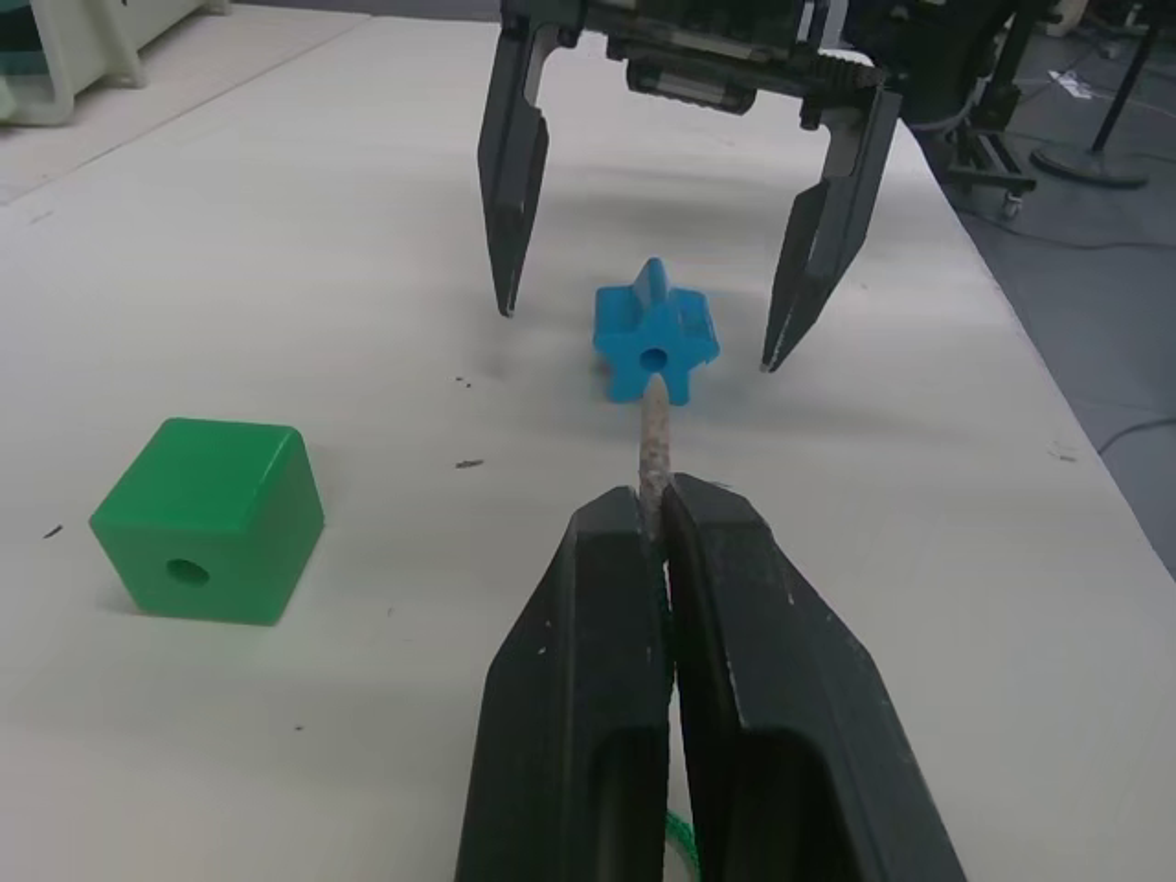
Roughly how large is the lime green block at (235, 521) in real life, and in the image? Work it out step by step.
True size ≈ 4.2 cm
Endpoints: (99, 510), (320, 529)
Size in pixels = √((320 − 99)² + (529 − 510)²) = 222 px
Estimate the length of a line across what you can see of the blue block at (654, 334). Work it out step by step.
True size ≈ 3.2 cm
Endpoints: (597, 350), (710, 319)
Size in pixels = √((710 − 597)² + (350 − 319)²) = 117 px
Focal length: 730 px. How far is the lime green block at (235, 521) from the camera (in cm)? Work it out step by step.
Distance from the camera = focal length × true size ÷ size in pixels = 730 × 4.2 ÷ 222 = 13.8 cm
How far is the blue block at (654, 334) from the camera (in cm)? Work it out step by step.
Distance from the camera = focal length × true size ÷ size in pixels = 730 × 3.2 ÷ 117 = 20.0 cm
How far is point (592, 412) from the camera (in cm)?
20.1
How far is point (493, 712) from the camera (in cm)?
6.4
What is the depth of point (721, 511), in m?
0.083
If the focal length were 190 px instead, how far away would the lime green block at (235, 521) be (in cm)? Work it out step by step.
Distance from the camera = focal length × true size ÷ size in pixels = 190 × 4.2 ÷ 222 = 3.6 cm
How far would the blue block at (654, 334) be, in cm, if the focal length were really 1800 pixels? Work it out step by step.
Distance from the camera = focal length × true size ÷ size in pixels = 1800 × 3.2 ÷ 117 = 49.2 cm
